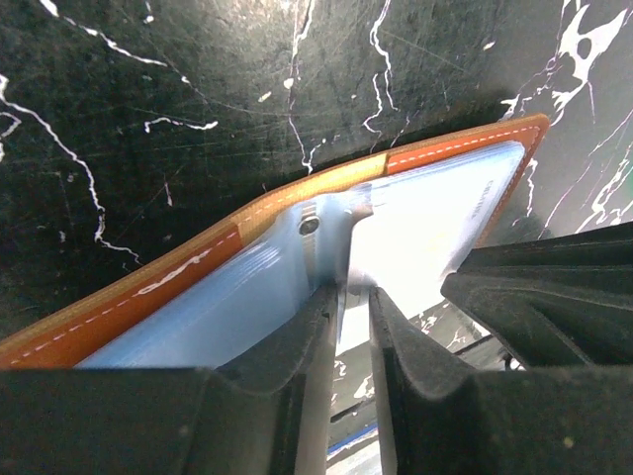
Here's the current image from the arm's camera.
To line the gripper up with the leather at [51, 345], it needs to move six centimetres to the left.
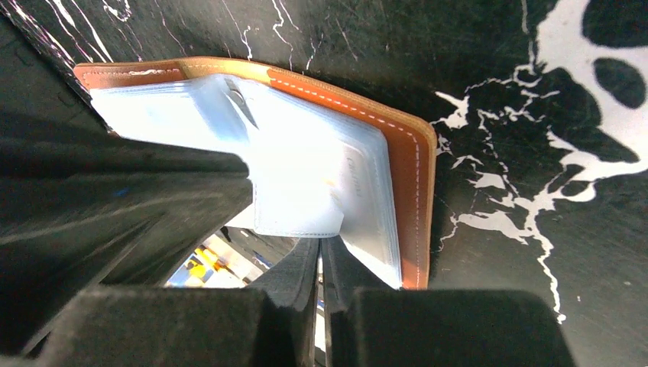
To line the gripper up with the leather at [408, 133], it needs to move two centimetres to the right.
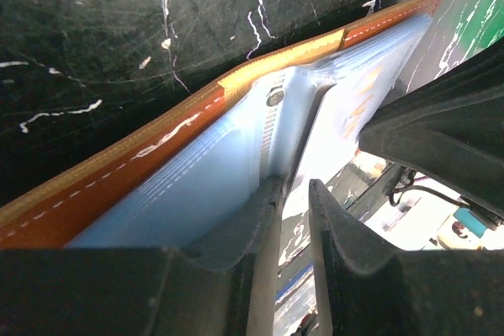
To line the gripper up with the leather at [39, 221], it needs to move four centimetres to the left.
